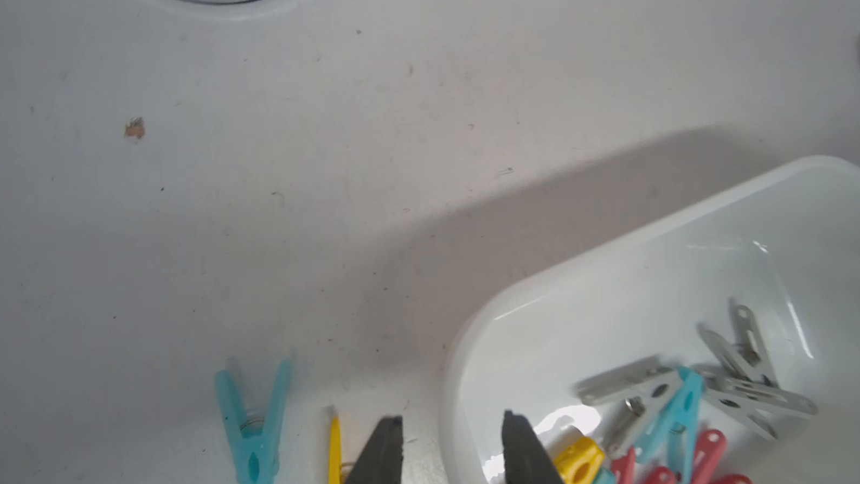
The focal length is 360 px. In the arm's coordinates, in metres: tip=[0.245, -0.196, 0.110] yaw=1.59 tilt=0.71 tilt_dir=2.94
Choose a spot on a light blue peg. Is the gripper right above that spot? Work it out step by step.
Light blue peg: pixel (251, 432)
Spot straight below the gripper: (391, 359)
Error right in the picture: about -0.065 m
Error up in the picture: about -0.027 m
Picture right, in the arm's axes = (cos(yaw), sin(yaw)) = (cos(1.59), sin(1.59)) = (-0.019, 1.000)
Picture up, in the arm's axes = (-sin(yaw), cos(yaw)) = (-1.000, -0.019)
Move = error right * picture right + error up * picture up = -0.065 * (-0.019, 1.000) + (-0.027) * (-1.000, -0.019) = (0.028, -0.064) m
New position = tip + move = (0.245, -0.196) + (0.028, -0.064) = (0.273, -0.260) m
Length of the move = sqrt(0.028^2 + (-0.064)^2) = 0.070 m
Lined up (within 0.02 m)? 0.070 >= 0.02, so no
